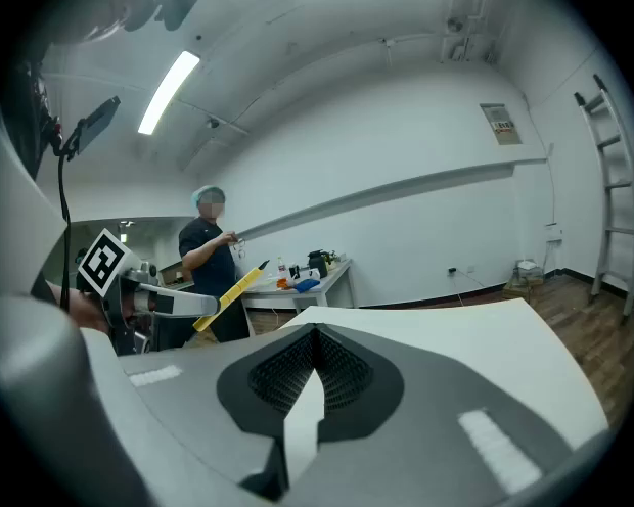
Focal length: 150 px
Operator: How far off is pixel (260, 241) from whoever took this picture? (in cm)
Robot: 235.8 centimeters
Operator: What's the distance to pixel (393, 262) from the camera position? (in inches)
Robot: 63.6 inches
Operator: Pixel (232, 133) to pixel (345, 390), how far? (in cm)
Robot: 339.1 centimeters
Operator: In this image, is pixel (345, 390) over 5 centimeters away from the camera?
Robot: yes
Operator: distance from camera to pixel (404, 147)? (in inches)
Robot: 50.4 inches
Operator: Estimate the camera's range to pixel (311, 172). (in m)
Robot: 1.783 meters
